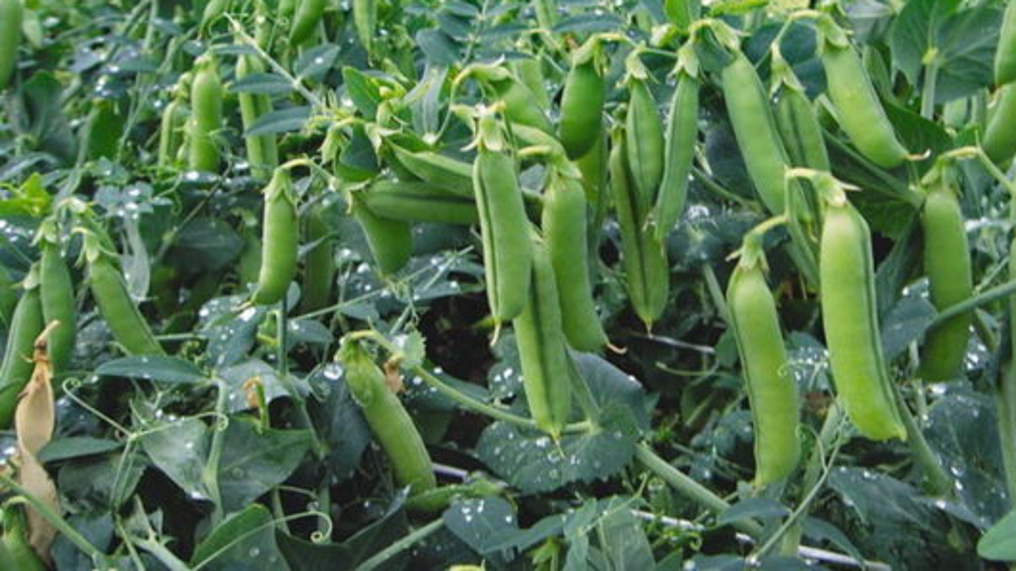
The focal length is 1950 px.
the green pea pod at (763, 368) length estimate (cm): 8
